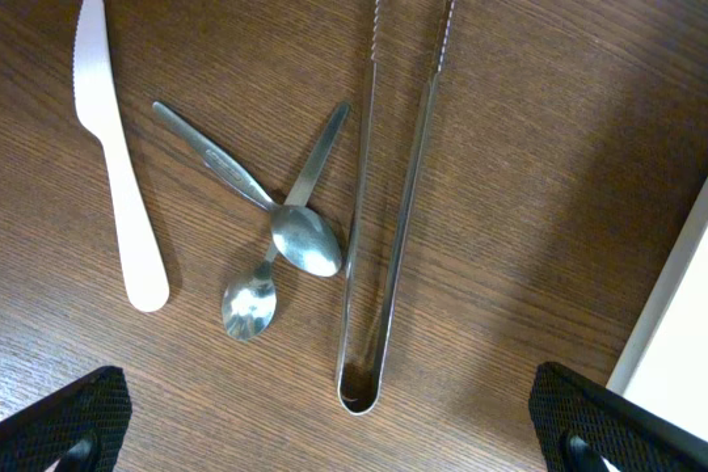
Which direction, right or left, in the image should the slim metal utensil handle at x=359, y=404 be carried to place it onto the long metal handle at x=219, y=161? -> Left.
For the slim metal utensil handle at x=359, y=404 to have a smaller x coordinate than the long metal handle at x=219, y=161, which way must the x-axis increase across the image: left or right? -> Left.
